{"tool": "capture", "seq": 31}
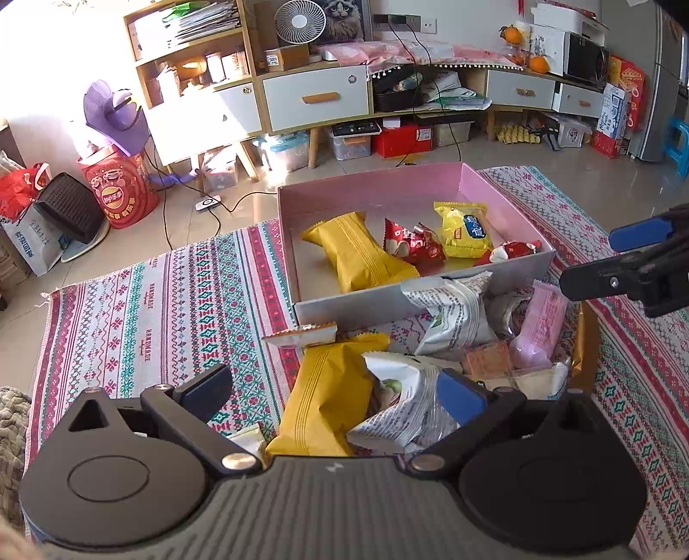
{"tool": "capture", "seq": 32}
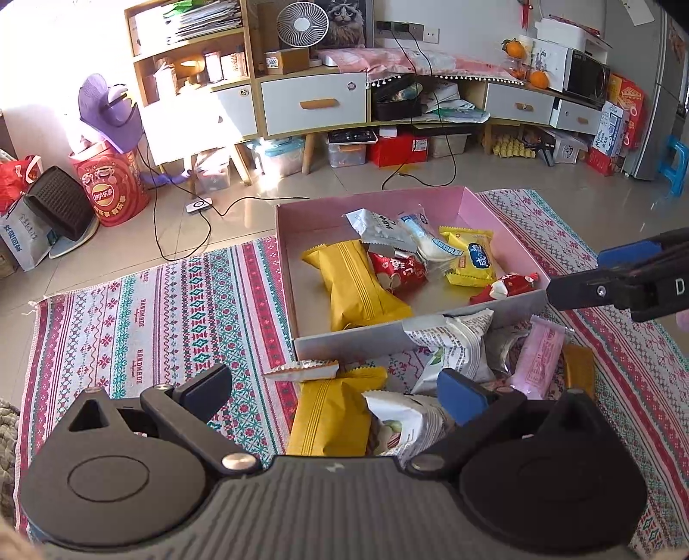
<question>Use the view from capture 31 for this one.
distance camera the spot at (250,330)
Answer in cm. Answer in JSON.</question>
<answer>{"answer_cm": 29.2}</answer>
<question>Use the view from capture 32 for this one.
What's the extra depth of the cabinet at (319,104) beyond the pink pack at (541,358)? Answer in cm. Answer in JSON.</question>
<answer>{"answer_cm": 73.6}</answer>
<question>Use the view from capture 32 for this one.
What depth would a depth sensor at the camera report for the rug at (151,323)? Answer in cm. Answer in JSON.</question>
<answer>{"answer_cm": 30.7}</answer>
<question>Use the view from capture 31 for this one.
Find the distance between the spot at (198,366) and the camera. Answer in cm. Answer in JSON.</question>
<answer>{"answer_cm": 26.7}</answer>
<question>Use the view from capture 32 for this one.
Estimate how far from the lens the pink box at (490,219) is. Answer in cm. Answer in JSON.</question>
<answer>{"answer_cm": 35.3}</answer>
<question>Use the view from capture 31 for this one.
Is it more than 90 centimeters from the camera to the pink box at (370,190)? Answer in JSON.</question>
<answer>{"answer": false}</answer>
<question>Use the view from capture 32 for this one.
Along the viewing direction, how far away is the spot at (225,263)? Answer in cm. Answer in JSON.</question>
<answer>{"answer_cm": 37.0}</answer>
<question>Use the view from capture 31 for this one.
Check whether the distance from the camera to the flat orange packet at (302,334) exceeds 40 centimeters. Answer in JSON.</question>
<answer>{"answer": false}</answer>
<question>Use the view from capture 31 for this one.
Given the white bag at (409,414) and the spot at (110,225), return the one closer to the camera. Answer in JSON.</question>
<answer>{"answer": "white bag at (409,414)"}</answer>
